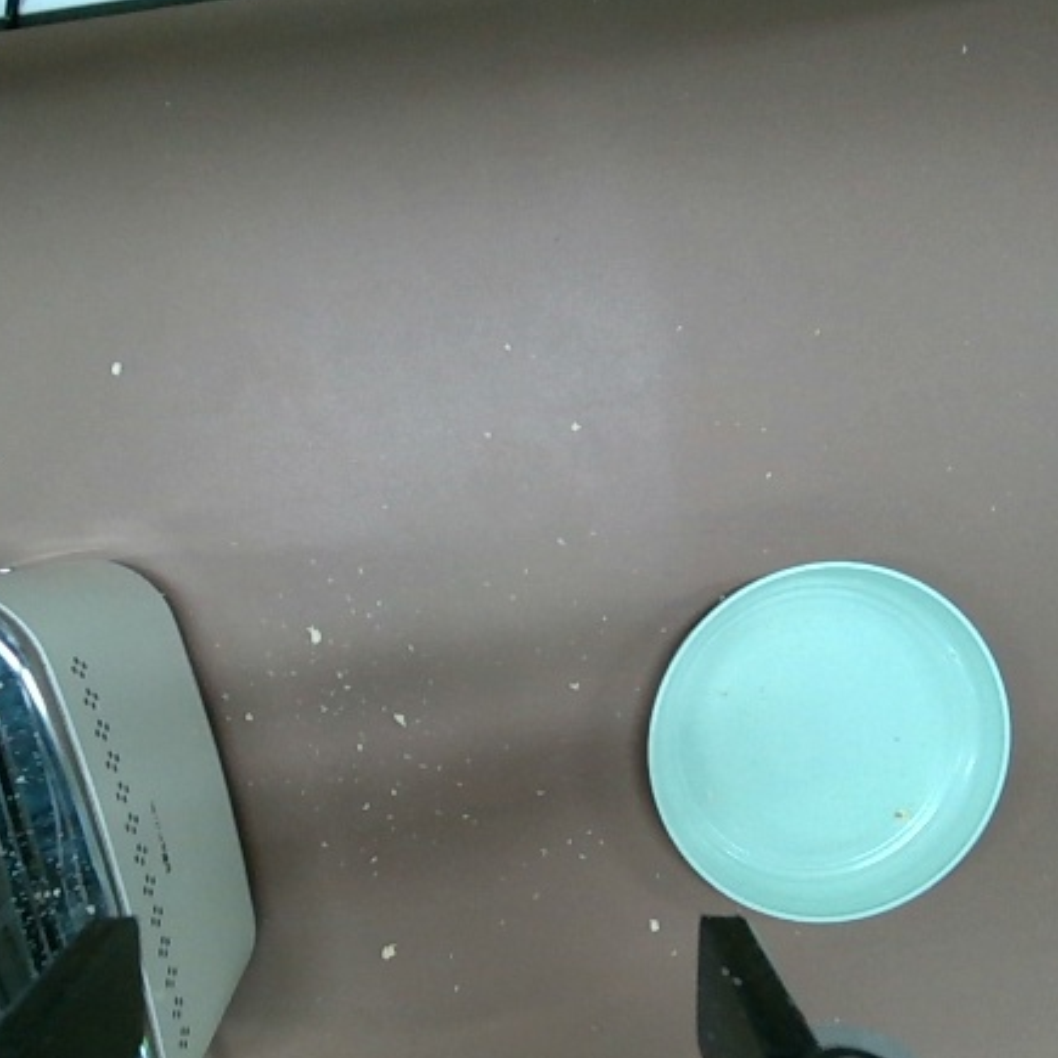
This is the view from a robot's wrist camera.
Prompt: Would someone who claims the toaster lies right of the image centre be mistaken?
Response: Yes

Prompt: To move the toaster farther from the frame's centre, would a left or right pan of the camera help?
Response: Right

